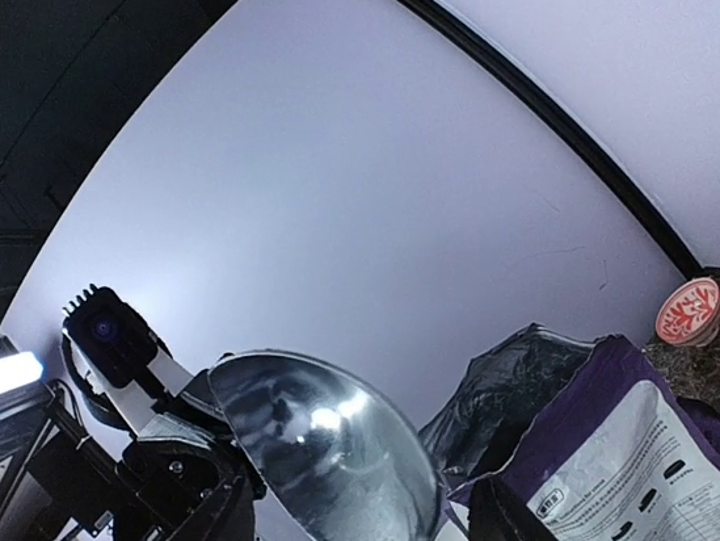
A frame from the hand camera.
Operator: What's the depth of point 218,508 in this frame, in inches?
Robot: Its depth is about 3.0 in.
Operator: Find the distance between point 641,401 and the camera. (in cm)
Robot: That's 23.7 cm.
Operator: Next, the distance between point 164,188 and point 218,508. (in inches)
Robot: 28.9 in or so.
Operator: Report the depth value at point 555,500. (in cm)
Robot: Estimated at 24.6 cm.
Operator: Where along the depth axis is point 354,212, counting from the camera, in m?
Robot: Estimated at 0.705 m.
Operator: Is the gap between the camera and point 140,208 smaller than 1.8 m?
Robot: yes
